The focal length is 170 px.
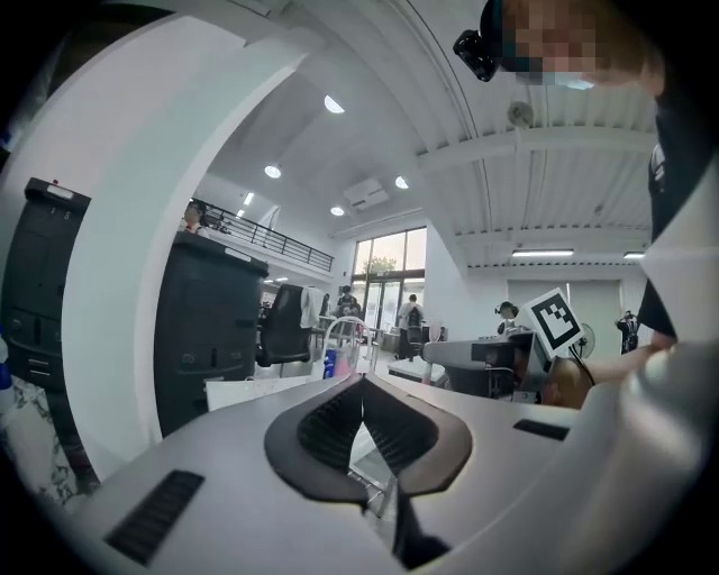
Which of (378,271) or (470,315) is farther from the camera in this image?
(378,271)

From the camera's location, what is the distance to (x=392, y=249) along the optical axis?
638.6 centimetres

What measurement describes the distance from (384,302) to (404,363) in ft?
15.863

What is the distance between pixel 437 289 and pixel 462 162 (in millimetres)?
4034

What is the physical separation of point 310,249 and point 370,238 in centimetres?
260.2

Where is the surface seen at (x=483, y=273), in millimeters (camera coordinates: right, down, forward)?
(3501, -394, 4161)

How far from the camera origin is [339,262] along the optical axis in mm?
7526

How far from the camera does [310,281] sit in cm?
716.1

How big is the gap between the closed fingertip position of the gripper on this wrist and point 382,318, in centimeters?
616.0

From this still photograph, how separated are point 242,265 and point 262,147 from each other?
19.625ft

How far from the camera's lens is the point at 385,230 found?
6.594 metres

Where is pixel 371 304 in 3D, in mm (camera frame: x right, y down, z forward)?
(449, 685, 6535)

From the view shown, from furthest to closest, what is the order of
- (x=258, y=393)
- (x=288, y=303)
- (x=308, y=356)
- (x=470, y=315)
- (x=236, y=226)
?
1. (x=236, y=226)
2. (x=470, y=315)
3. (x=308, y=356)
4. (x=288, y=303)
5. (x=258, y=393)

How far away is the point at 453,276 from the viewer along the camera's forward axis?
4.662 m

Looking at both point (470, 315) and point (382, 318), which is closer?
point (470, 315)

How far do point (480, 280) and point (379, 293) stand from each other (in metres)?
3.493

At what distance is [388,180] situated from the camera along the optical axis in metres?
4.979

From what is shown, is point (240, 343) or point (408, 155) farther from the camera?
point (408, 155)

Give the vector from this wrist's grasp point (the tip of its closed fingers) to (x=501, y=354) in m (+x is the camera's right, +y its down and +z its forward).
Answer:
(0.142, 0.018, 0.032)

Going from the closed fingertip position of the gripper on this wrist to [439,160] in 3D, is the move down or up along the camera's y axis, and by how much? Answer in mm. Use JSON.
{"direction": "up", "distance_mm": 1364}

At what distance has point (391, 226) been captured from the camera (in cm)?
641.9

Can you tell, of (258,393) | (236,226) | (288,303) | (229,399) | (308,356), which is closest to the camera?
(229,399)

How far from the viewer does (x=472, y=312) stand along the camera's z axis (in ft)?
13.642

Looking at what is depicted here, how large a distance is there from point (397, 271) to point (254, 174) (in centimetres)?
629.6

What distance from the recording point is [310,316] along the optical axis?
1174 mm

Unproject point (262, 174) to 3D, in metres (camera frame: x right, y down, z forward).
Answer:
(-3.533, -4.103, 4.978)

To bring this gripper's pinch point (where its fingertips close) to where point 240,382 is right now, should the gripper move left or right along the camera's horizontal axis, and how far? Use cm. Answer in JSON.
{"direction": "left", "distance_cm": 45.7}
